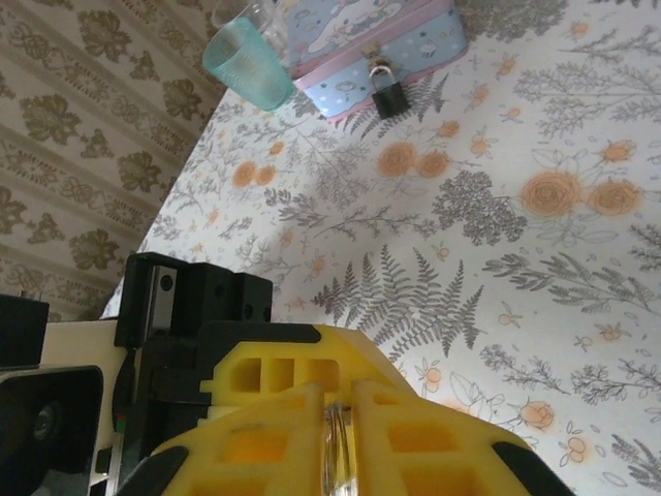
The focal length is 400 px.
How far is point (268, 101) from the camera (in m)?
0.530
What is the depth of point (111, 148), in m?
0.607
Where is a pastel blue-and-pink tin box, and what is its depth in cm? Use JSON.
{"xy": [413, 47], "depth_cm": 39.4}
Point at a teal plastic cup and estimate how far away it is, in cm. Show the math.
Pixel: (246, 64)
Edge pixels: (230, 88), (270, 48)
Apparent span = √((270 − 230)² + (88 − 48)²) = 57 px
Physical span ≈ 6.9 cm
Depth = focal length × physical span ÷ apparent span = 400 × 6.9 ÷ 57 = 48.4 cm
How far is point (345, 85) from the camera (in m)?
0.425
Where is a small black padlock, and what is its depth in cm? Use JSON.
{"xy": [389, 95], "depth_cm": 41.1}
